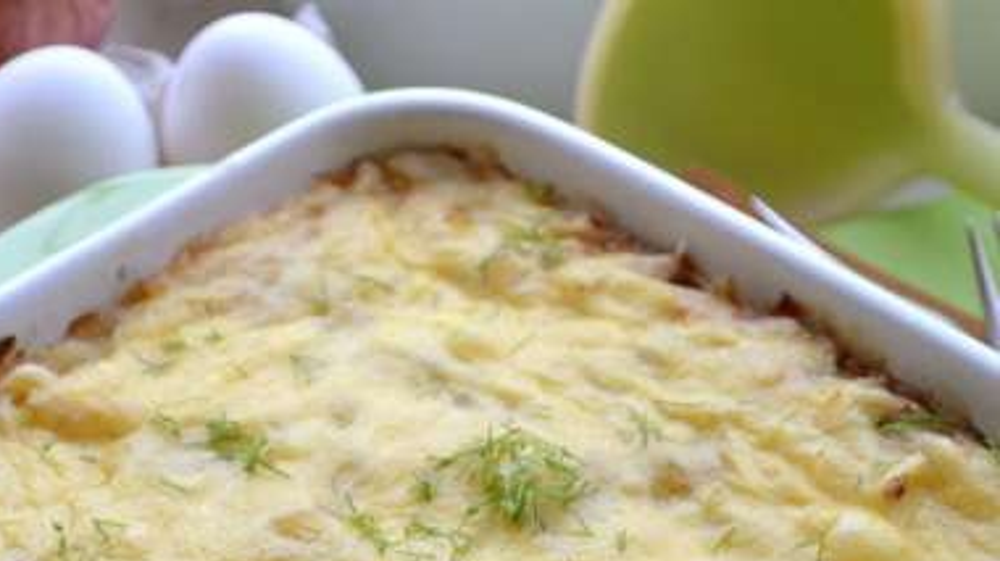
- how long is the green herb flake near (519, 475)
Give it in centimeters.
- About 2.4 cm.
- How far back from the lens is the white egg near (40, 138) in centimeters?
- I'd say 60.9 cm.
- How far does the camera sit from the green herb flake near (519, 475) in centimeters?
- It's 49.4 cm away.
